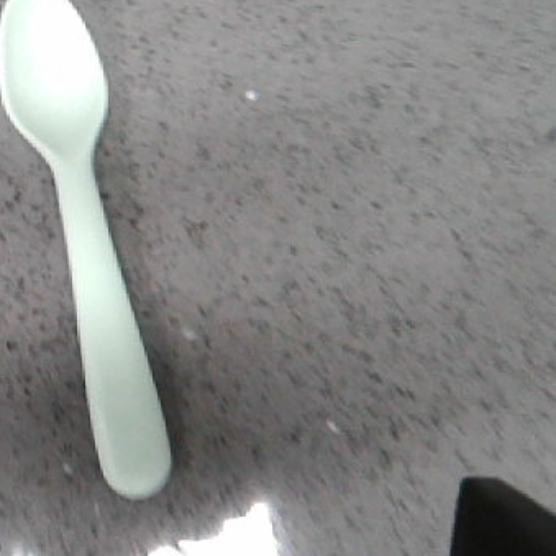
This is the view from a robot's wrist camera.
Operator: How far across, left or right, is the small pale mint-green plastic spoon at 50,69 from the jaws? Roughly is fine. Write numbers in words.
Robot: Left four centimetres
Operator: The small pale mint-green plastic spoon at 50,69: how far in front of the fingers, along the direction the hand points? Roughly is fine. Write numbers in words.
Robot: Seventeen centimetres
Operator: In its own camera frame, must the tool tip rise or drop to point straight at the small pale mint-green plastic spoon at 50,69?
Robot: Up
